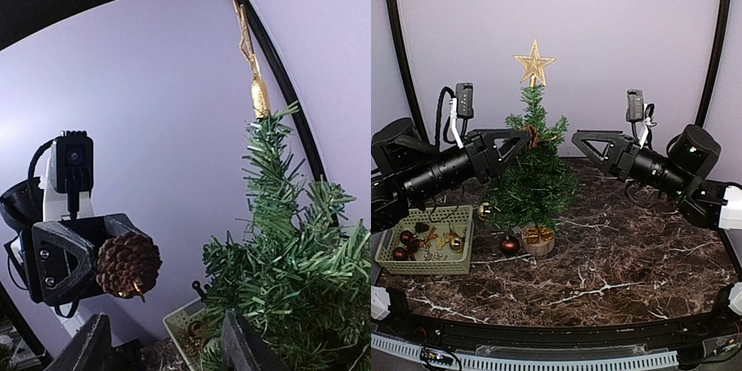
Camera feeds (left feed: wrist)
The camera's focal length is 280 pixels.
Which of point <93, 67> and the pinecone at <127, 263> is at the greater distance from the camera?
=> Point <93, 67>.
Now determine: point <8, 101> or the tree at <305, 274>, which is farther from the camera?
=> Point <8, 101>.
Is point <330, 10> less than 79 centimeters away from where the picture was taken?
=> Yes.
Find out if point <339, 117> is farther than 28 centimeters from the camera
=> Yes.
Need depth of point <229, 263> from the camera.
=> Approximately 19.1 centimeters.
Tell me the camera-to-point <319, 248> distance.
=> Approximately 17.2 centimeters.
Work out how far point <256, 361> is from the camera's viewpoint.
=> Approximately 6.3 centimeters.
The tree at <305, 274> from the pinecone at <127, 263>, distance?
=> Approximately 11.1 centimeters.
